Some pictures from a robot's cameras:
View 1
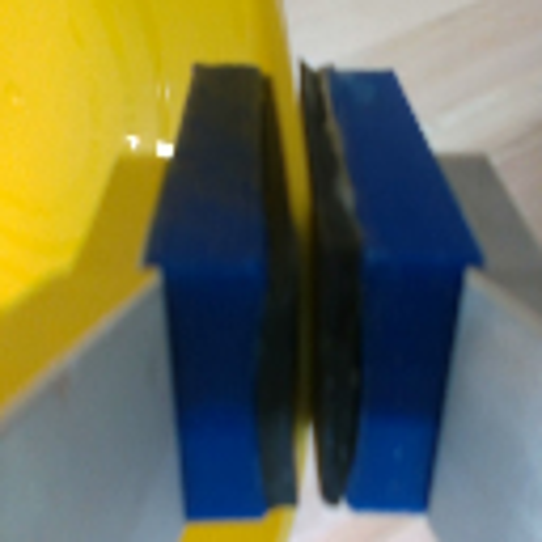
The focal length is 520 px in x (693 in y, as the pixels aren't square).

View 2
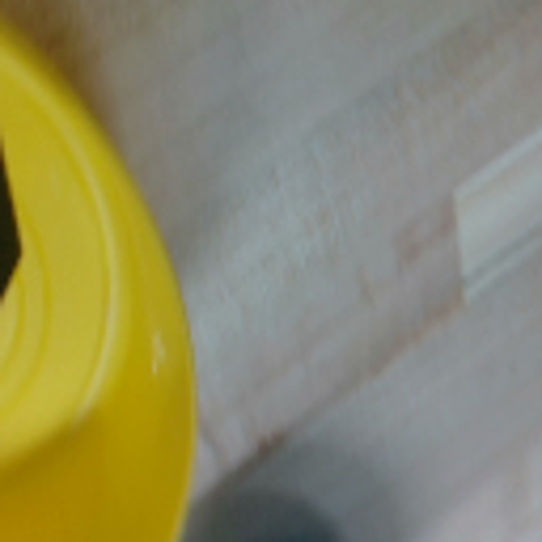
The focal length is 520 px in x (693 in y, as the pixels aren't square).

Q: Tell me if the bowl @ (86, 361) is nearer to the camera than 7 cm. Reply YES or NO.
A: NO
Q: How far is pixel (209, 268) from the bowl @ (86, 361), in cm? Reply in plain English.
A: 3.8 cm
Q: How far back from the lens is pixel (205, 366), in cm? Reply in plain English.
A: I'd say 16.0 cm.
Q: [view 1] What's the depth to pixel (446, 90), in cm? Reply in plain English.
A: Maybe 27.1 cm.
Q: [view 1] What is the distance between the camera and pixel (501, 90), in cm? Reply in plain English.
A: Its depth is about 28.3 cm.
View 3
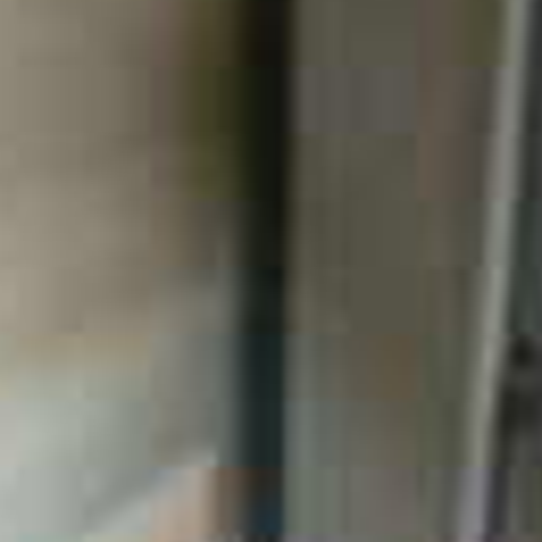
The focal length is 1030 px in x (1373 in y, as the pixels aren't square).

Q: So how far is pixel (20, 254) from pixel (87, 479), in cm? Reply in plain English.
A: The distance is about 7.4 cm.
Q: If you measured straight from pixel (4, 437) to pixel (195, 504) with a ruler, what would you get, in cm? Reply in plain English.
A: Looks like 11.0 cm.
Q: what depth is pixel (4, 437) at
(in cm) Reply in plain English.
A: Depth: 33.9 cm.
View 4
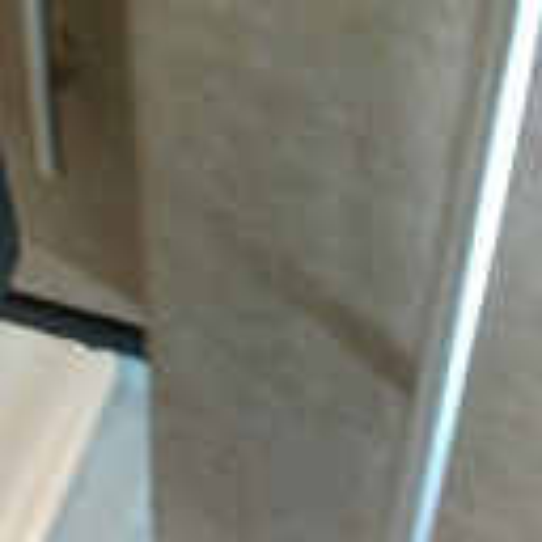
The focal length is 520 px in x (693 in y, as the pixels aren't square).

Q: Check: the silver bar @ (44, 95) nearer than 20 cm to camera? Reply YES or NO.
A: NO
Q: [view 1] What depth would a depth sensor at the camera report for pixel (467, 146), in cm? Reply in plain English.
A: Depth: 29.0 cm.
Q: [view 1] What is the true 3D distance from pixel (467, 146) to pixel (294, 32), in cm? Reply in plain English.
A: roughly 11.8 cm
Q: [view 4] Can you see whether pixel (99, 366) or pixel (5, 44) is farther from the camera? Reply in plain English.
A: Pixel (99, 366) is further.
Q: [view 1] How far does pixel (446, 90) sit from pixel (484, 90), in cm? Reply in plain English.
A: Looks like 2.4 cm.
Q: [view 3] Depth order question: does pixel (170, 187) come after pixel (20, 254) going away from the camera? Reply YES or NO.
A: YES
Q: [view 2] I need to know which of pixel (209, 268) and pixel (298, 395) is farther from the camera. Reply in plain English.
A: That's pixel (298, 395).
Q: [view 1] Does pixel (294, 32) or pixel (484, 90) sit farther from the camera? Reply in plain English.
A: Pixel (484, 90) is deeper.
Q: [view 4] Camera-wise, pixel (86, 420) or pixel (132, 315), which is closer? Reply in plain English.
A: Pixel (132, 315) sits closer.
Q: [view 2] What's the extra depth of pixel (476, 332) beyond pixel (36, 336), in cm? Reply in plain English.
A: Roughly 5.3 cm farther from the camera.
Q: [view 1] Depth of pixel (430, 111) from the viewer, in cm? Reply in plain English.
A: 27.3 cm, roughly.
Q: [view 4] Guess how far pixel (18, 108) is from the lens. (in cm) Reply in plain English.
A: I'd estimate 32.9 cm.
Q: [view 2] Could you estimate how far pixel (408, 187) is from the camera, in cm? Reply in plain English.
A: Estimated at 16.1 cm.
